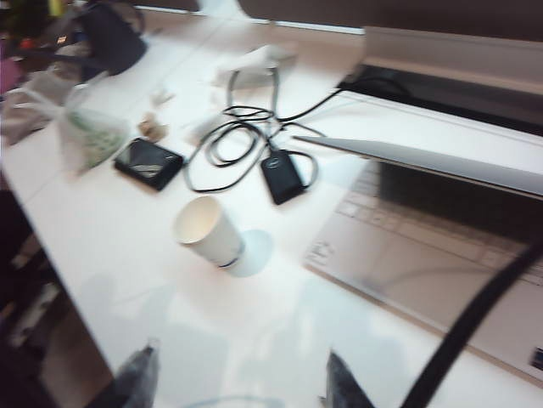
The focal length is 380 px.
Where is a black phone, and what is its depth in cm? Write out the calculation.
Location: (144, 161)
Endpoints: (139, 180), (157, 146)
Size in pixels = √((157 − 139)² + (180 − 146)²) = 38 px
Actual size ≈ 8.0 cm
Depth = focal length × actual size / size in pixels = 380 × 8.0 / 38 = 80.0 cm
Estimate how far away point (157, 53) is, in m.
1.14
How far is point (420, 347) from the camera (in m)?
0.39
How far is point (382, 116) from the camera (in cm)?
60.9
